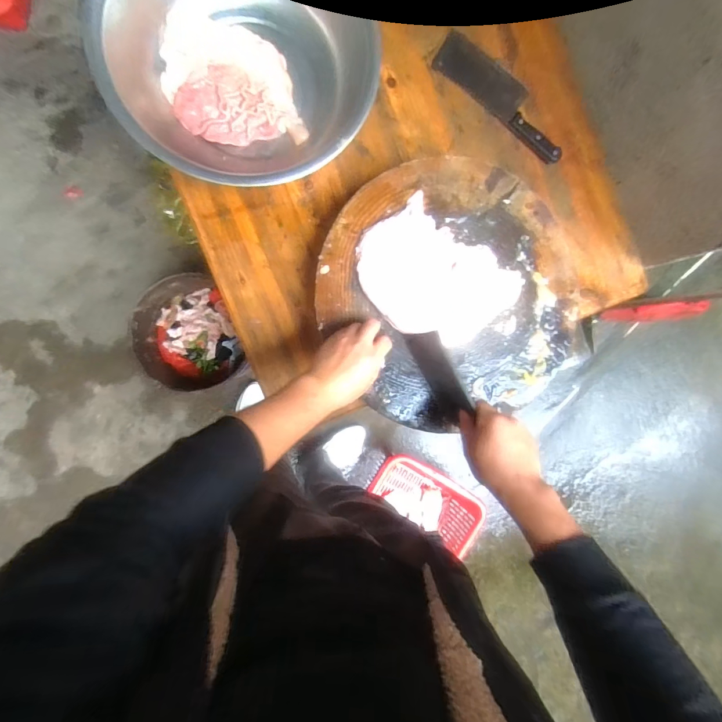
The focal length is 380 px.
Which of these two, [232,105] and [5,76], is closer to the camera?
[232,105]

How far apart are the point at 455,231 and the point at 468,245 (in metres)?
0.03

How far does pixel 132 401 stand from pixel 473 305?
1.10 metres

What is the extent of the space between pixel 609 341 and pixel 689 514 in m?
0.79

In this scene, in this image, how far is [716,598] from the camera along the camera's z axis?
5.040 feet

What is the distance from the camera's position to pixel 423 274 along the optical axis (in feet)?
1.88

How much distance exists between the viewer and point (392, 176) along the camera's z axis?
0.57 m

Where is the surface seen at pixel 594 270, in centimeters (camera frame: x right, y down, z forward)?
(43.3, -16.8, 71.0)

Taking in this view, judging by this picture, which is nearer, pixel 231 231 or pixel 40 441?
pixel 231 231

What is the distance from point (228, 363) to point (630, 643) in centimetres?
96.3

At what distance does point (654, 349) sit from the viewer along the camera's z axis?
4.502ft

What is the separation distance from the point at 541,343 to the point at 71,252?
1327 mm

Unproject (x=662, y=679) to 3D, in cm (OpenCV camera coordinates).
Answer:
(23.0, 24.4, 29.3)

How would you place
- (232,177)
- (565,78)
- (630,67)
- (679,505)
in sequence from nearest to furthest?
1. (232,177)
2. (630,67)
3. (565,78)
4. (679,505)

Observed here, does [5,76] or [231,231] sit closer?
[231,231]

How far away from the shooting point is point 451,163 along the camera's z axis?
22.84 inches

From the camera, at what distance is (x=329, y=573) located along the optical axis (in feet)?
1.40

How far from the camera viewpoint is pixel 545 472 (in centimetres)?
140.1

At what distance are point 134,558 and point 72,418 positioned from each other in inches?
47.15

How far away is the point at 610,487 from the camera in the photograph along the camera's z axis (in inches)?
55.46

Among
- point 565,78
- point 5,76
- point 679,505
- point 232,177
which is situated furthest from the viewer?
point 679,505

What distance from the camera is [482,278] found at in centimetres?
58.3

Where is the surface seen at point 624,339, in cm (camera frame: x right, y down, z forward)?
(92.7, -7.5, 135.1)
